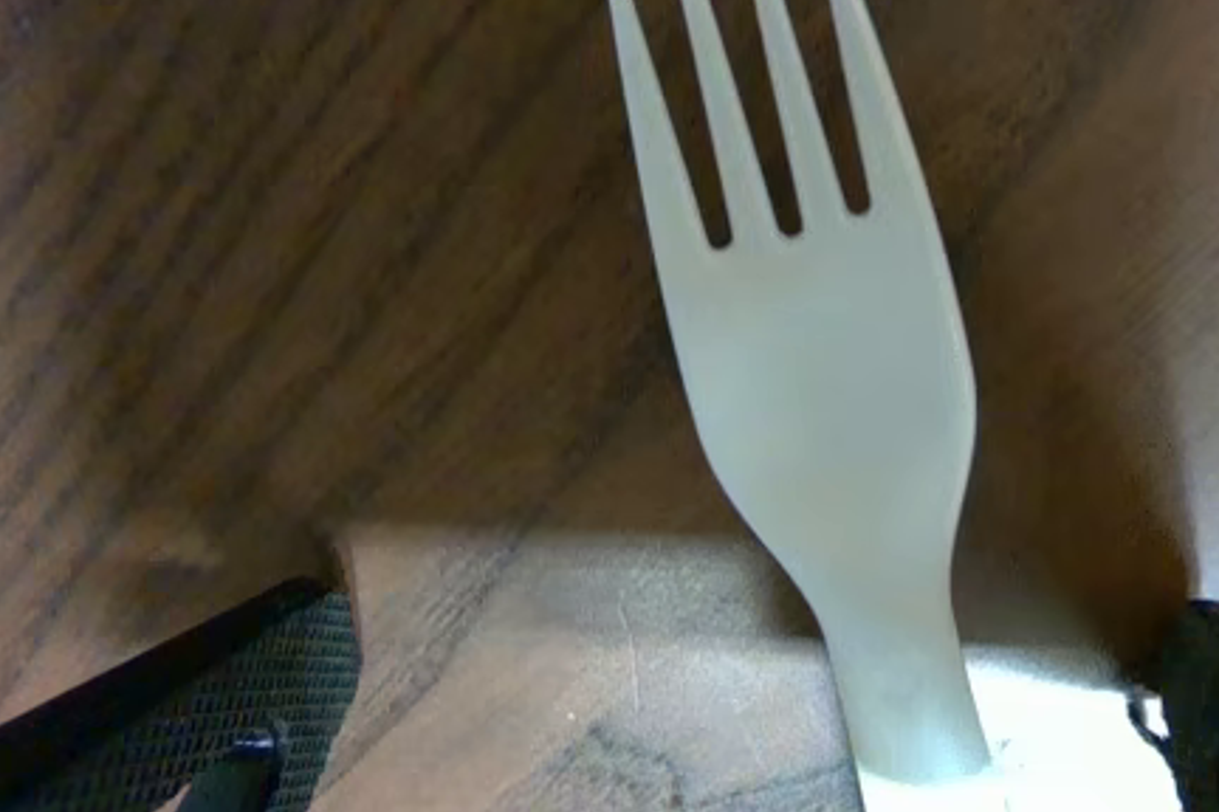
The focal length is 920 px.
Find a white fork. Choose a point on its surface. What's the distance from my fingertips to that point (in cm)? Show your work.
Where the fingertips would meet: at (746, 664), depth ≈ 9.5 cm
White fork: at (799, 362), depth ≈ 8.7 cm
Forward = object depth - fingertip depth = 8.7 - 9.5 = -0.8 cm
Right of the fingertips ≈ 0.5 cm
Down from the fingertips ≈ -3.2 cm
Total distance = √(forward² + right² + down²) = √((-0.8)² + 0.5² + (-3.2)²) = 3.3 cm
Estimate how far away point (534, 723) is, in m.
0.100
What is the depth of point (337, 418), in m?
0.091
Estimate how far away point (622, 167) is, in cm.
8.4
